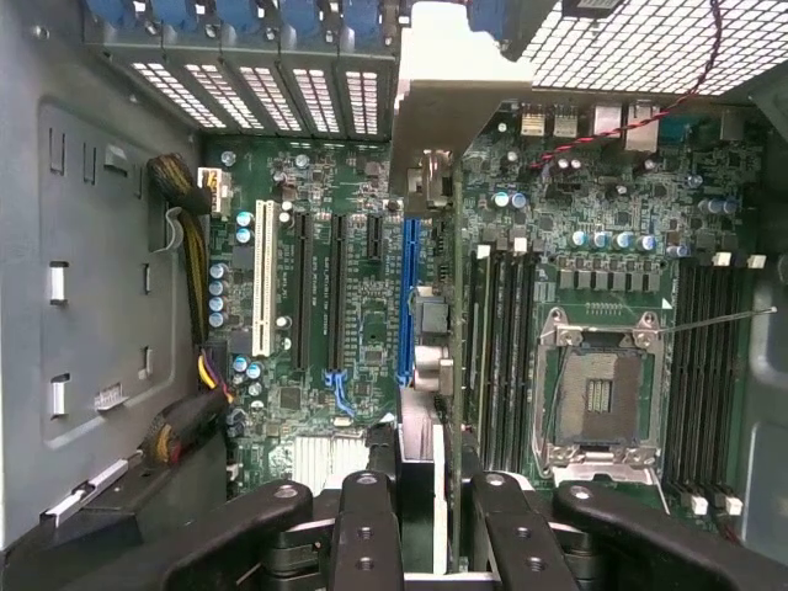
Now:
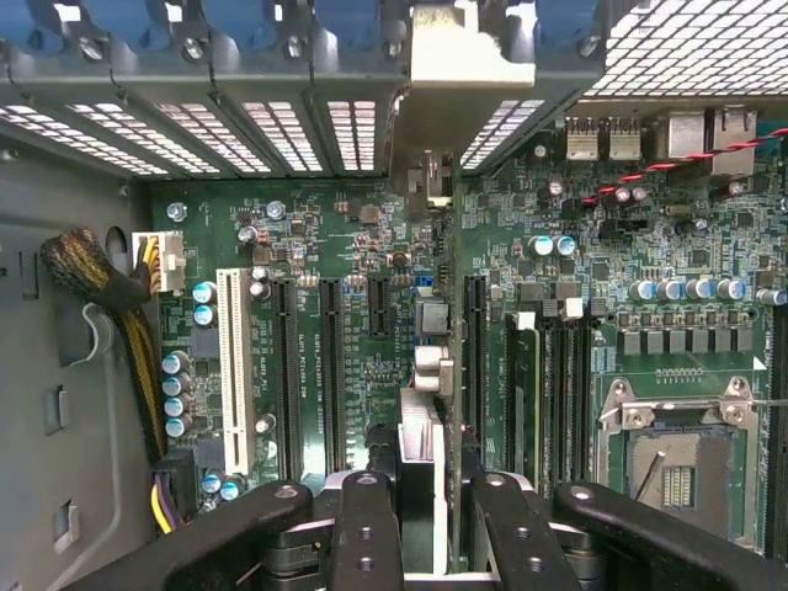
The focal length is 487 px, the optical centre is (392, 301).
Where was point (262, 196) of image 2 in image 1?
[293, 150]
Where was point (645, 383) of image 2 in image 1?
[577, 313]
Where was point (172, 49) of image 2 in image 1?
[258, 34]
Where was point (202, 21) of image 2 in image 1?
[277, 18]
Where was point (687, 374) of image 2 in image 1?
[610, 308]
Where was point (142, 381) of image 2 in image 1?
[194, 280]
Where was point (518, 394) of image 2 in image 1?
[476, 309]
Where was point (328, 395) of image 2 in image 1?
[332, 305]
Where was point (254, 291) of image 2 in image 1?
[282, 218]
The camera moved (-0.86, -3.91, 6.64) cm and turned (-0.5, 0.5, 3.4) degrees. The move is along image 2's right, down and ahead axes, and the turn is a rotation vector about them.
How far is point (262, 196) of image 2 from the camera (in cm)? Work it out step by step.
Match in image 1: (293, 150)
Lens distortion: small
Without the rotation = (293, 150) rotated by (0.5, -0.5, -3.4) degrees = (279, 151)
Shift in y = 151 - 196 = -45 px
Pixels from centre = 151 - 301 = -150 px
Depth = (focal length × move down - pixels from centre × move ahead) / shift = (487 × (-3.91) - (-150) × 6.64) / (-45) = (-1904.17 - (-996)) / (-45) = -908.17 / (-45) = 20.2 cm
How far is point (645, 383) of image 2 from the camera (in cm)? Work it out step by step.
Match in image 1: (577, 313)
Lens distortion: small
Without the rotation = (577, 313) rotated by (0.5, -0.5, -3.4) degrees = (572, 298)
Shift in y = 298 - 383 = -85 px
Pixels from centre = 298 - 301 = -3 px
Depth = (focal length × move down - pixels from centre × move ahead) / shift = (487 × (-3.91) - (-3) × 6.64) / (-85) = (-1904.17 - (-19.92)) / (-85) = -1884.25 / (-85) = 22.2 cm
